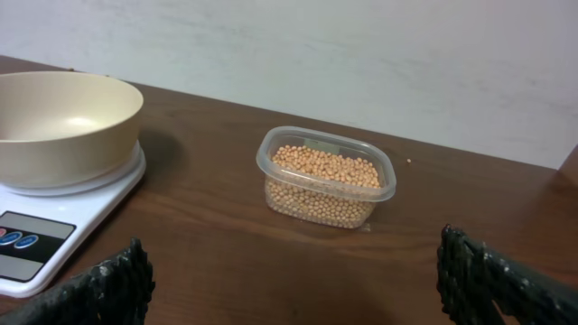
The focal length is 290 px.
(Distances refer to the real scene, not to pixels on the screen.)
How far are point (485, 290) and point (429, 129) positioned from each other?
60.5 cm

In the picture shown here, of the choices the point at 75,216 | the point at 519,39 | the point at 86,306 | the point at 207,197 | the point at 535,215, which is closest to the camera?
the point at 86,306

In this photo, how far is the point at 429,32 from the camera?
519 mm

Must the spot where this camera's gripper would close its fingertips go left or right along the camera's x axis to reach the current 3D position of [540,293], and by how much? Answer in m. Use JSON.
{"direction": "right", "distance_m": 0.052}

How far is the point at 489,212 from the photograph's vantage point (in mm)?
438

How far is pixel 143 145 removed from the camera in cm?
42.8

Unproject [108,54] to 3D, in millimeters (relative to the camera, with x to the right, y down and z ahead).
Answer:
(-360, -216, 590)

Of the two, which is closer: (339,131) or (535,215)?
(535,215)

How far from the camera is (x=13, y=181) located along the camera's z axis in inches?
9.94

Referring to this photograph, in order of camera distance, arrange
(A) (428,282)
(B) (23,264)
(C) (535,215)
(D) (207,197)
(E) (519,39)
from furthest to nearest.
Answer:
(E) (519,39), (C) (535,215), (D) (207,197), (A) (428,282), (B) (23,264)

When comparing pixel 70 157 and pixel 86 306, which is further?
pixel 70 157

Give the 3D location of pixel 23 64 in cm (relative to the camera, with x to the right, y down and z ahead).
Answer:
(-54.0, -19.9, 59.8)

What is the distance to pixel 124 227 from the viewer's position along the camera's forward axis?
0.30 metres

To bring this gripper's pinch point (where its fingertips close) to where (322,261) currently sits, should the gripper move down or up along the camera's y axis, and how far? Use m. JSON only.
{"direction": "down", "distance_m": 0.070}

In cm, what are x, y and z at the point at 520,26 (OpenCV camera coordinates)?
(40.6, -23.3, 50.3)

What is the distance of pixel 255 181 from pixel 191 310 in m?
0.19

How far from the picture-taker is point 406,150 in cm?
57.3

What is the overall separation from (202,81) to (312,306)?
49.1 cm

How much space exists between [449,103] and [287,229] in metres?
0.45

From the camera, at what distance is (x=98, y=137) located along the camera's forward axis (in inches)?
10.12

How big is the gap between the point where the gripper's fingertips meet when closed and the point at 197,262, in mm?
213

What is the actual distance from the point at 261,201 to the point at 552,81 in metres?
0.59

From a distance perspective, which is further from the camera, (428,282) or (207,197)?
(207,197)

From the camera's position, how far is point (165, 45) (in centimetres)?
57.1

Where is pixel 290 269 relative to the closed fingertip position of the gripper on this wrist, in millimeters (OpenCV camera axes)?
(4, 73, 196)

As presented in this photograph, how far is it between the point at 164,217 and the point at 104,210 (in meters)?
0.06

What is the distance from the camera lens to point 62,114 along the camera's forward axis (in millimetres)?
352
